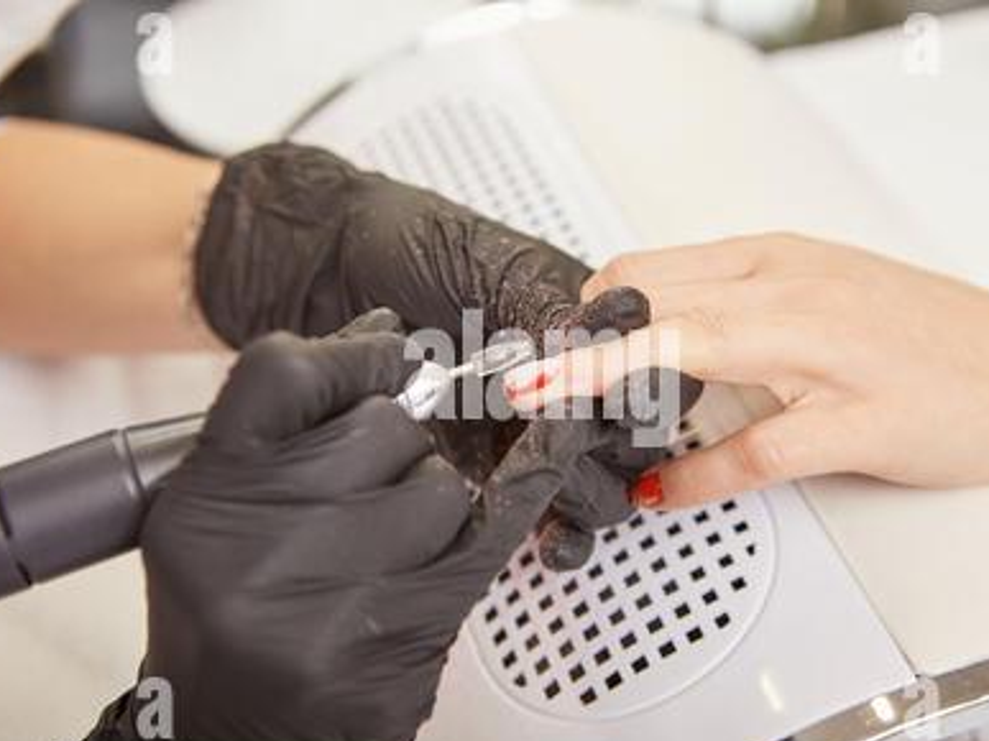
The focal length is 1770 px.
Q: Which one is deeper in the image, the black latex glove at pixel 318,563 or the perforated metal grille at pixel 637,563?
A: the perforated metal grille
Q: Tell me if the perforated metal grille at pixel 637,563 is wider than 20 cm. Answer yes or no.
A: no
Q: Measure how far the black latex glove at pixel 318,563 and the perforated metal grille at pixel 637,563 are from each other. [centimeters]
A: 12.1 cm
